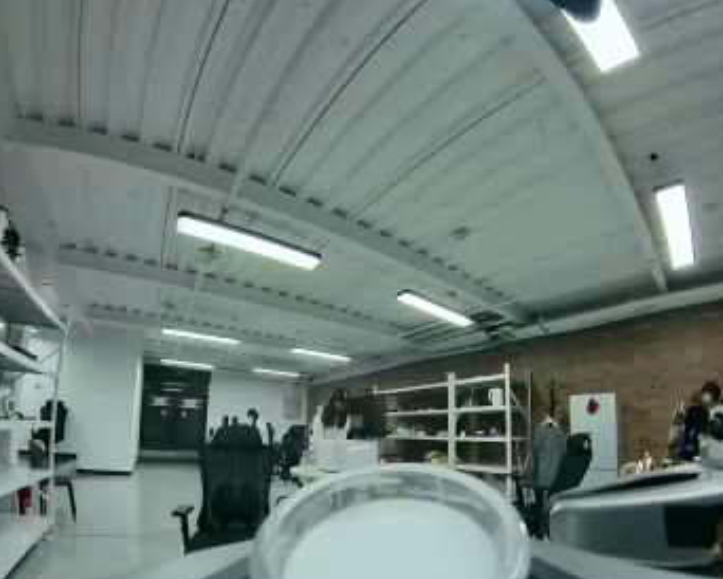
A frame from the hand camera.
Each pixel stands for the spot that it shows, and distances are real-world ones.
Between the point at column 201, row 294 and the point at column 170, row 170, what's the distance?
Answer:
2.23 m
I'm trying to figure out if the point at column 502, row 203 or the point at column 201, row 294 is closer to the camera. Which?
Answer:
The point at column 502, row 203
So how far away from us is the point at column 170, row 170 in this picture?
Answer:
2.14 m
